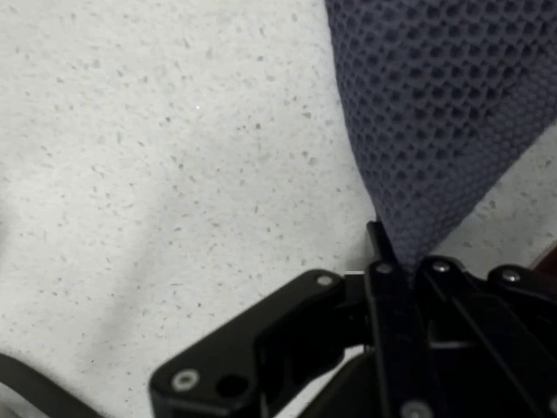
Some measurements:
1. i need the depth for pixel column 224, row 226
7.9 in
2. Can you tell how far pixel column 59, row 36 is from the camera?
7.0 in
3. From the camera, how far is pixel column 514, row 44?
5.3 in
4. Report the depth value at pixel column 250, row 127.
6.9 in
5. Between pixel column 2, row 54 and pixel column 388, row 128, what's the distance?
6.5 in
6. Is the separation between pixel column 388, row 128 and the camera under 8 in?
Yes
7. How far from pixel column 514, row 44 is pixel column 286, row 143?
3.5 in
